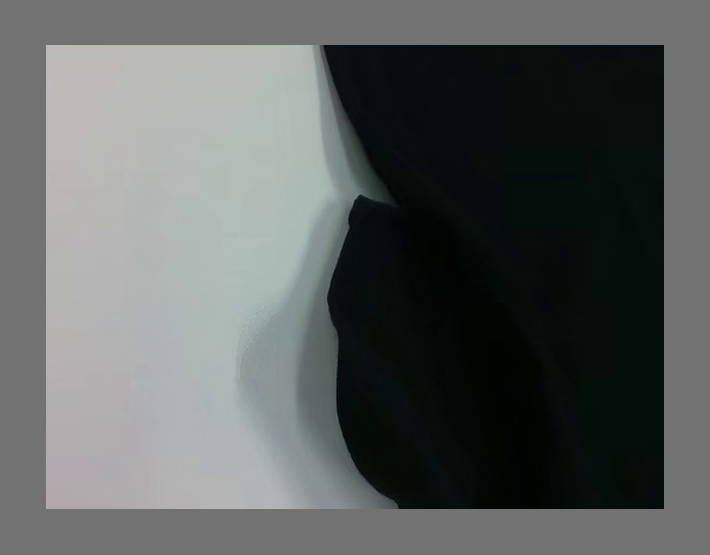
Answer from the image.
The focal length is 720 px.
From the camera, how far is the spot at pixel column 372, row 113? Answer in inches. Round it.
12 inches
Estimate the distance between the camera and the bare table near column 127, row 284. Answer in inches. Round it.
9 inches
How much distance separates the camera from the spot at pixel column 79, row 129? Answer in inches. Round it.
10 inches
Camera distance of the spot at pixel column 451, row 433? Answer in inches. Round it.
9 inches
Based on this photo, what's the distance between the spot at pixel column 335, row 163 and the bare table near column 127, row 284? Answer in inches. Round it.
4 inches
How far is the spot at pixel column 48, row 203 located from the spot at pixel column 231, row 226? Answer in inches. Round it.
2 inches
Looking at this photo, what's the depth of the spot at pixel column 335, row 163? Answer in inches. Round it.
11 inches
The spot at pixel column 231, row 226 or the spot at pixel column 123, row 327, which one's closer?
the spot at pixel column 123, row 327
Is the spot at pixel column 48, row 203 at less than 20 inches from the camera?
yes
